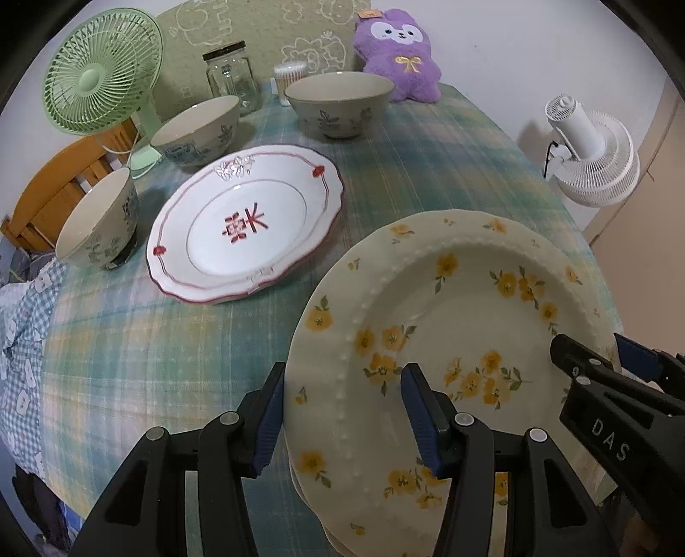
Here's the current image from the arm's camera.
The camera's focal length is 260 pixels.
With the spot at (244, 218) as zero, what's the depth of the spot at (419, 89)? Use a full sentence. The spot at (419, 89) is farther from the camera than the spot at (244, 218) by 9.6 centimetres.
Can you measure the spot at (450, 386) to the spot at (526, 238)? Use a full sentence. The distance separating the spot at (450, 386) and the spot at (526, 238) is roughly 10.3 centimetres.
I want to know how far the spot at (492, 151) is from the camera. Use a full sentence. From the viewpoint of this photo, the spot at (492, 151) is 26.7 centimetres away.
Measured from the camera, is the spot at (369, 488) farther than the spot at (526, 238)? no
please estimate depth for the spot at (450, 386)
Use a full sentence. The distance from the camera to the spot at (450, 386) comes out to 12.5 centimetres.
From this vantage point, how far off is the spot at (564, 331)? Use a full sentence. The depth of the spot at (564, 331) is 12.2 centimetres.
